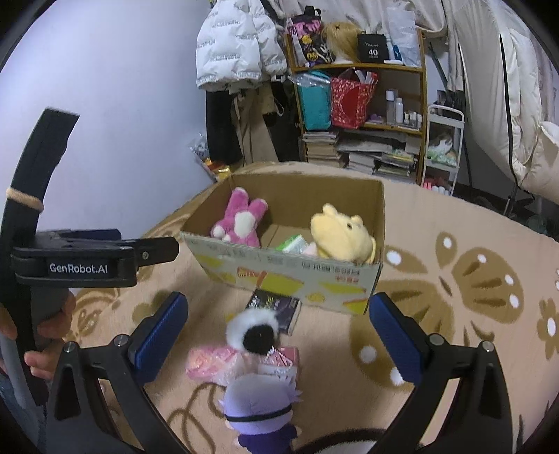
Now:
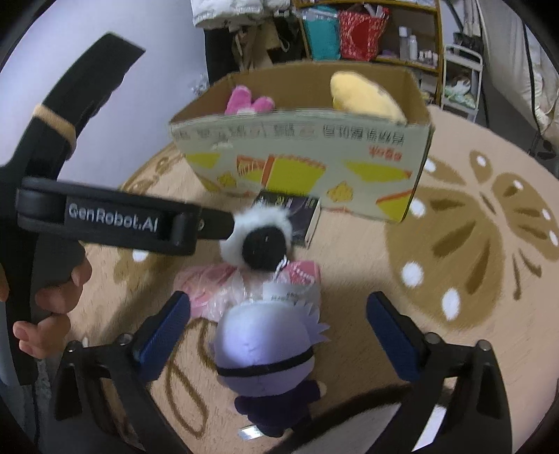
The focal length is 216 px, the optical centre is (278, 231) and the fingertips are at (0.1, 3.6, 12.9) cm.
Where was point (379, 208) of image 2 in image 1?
[345, 307]
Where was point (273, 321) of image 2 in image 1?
[264, 388]
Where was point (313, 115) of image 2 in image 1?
[295, 256]
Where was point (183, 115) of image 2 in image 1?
[192, 222]
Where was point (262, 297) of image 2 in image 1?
[257, 372]
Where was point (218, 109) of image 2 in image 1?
[220, 208]
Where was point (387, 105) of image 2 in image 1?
[352, 241]
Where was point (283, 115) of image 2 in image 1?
[274, 253]
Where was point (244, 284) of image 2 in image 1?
[244, 362]
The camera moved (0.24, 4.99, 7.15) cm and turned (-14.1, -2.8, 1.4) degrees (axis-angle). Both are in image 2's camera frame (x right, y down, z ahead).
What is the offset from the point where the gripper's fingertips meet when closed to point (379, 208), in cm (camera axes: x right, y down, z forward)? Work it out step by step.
In image 1: (345, 307)
Lens distortion: too large to triangulate
Estimated depth ≈ 18.0 cm
Right of the camera ≈ 9.2 cm
Down from the camera ≈ -2.1 cm
Offset = (right, down, depth) - fingertips = (9.2, -2.1, 18.0) - (0.1, 3.6, 12.9) = (9.1, -5.7, 5.1) cm
Is that point where the fingertips would close? no
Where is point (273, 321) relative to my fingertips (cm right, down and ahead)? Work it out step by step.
In image 1: (264, 388)
Lens distortion: too large to triangulate
Estimated depth ≈ 12.2 cm
Right of the camera ≈ -0.3 cm
Down from the camera ≈ 5.4 cm
Offset = (right, down, depth) - fingertips = (-0.3, 5.4, 12.2) - (0.1, 3.6, 12.9) = (-0.4, 1.8, -0.7) cm
Is that point where the fingertips would close? maybe
